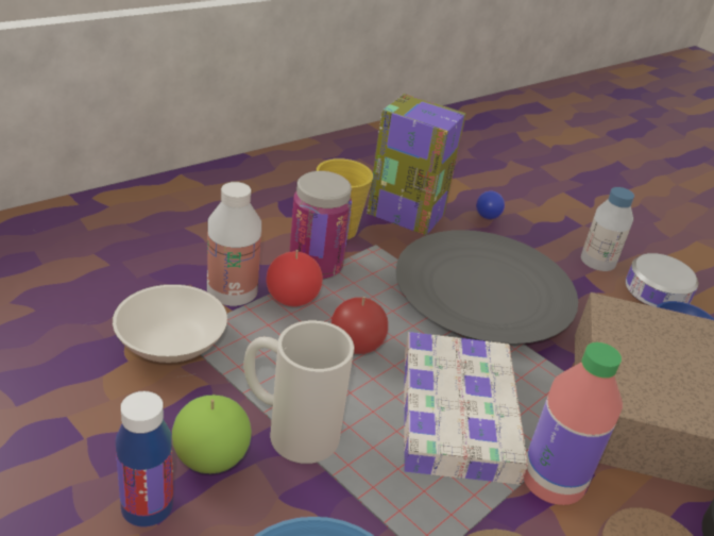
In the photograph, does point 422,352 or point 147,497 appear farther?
point 422,352

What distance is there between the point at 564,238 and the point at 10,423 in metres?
0.73

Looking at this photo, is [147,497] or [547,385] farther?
[547,385]

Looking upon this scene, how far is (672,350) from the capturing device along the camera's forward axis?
81.6 centimetres

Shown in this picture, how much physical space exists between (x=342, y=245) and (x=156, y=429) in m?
0.38

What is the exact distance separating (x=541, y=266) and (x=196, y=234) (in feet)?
1.44

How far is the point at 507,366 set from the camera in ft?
2.68

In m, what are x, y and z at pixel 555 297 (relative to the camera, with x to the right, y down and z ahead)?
(0.242, 0.036, 0.959)

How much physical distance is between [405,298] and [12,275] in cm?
44.2

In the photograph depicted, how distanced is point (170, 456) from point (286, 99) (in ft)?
2.23

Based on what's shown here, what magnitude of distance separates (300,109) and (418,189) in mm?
279

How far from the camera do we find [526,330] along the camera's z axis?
0.90 meters

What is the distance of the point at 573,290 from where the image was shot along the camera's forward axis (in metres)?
0.97

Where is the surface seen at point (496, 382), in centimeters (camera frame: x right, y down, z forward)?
(14.1, 11.5, 79.7)

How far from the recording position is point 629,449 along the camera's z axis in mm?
748

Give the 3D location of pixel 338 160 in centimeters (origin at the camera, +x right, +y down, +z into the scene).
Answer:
(-2.4, -13.9, 102.1)

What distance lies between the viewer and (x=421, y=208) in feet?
3.42

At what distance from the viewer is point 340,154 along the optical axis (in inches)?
47.87

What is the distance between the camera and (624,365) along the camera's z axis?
0.79m

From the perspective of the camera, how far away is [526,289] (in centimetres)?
97.7
